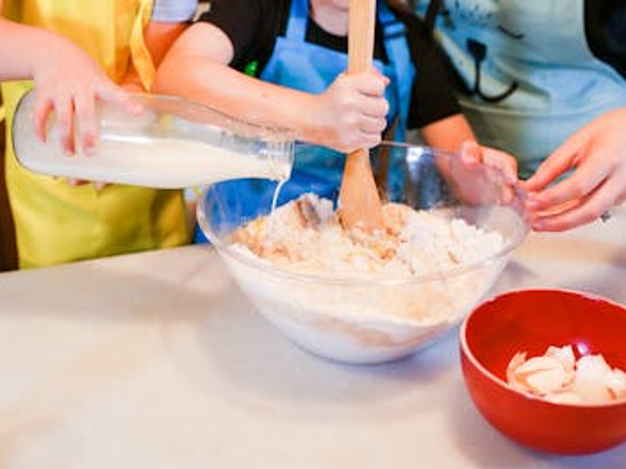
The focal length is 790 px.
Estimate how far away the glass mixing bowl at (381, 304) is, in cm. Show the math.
Edges: (199, 228), (525, 228)
Actual size ≈ 32.0 cm
Size in the image = 525 - 199 = 326 px
Depth = focal length * actual size / size in the image = 790 * 32.0 / 326 = 77.5 cm
